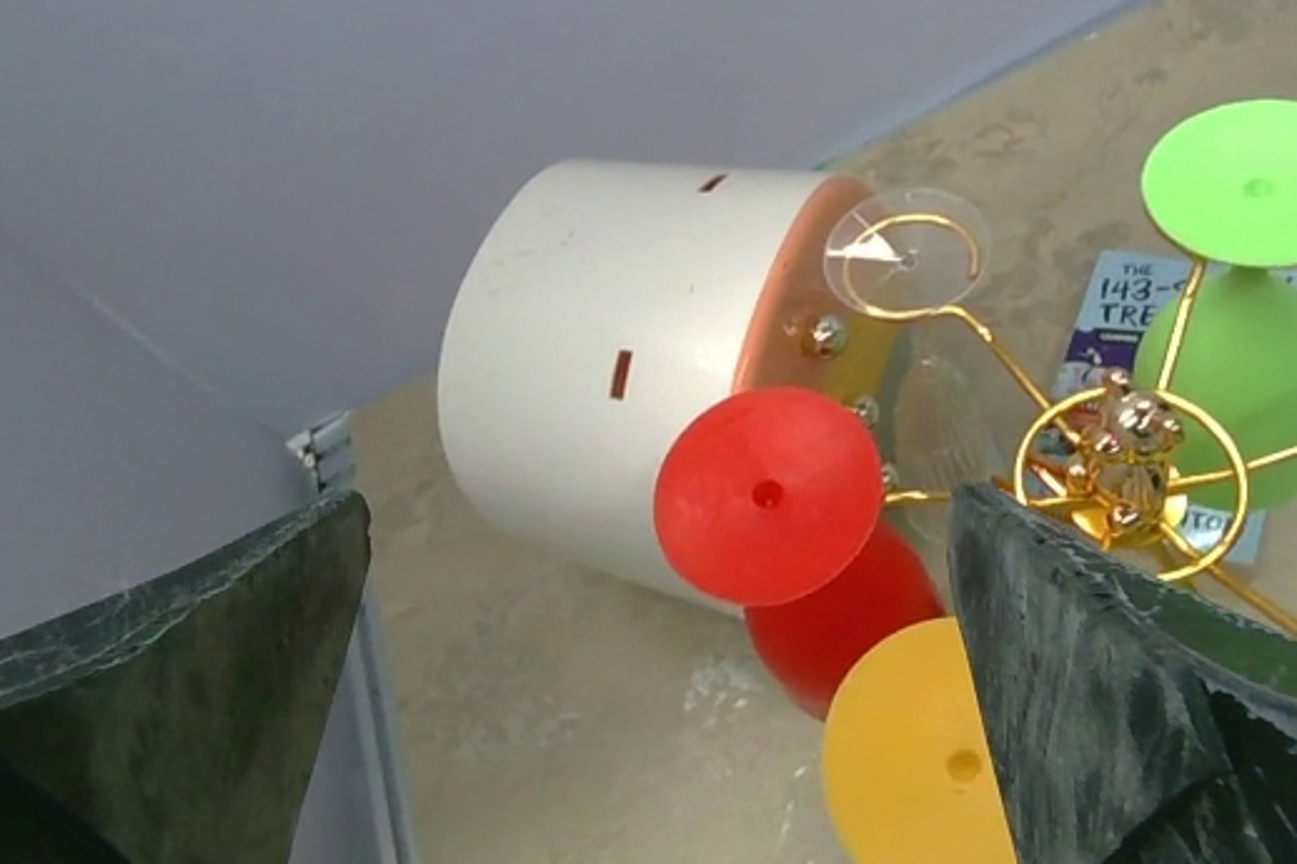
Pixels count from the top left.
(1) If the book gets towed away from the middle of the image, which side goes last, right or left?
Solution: Left
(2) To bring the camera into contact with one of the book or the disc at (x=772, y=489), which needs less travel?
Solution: The disc
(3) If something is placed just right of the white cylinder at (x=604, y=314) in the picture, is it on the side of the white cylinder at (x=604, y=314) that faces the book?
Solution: Yes
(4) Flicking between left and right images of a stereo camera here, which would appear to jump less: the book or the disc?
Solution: The book
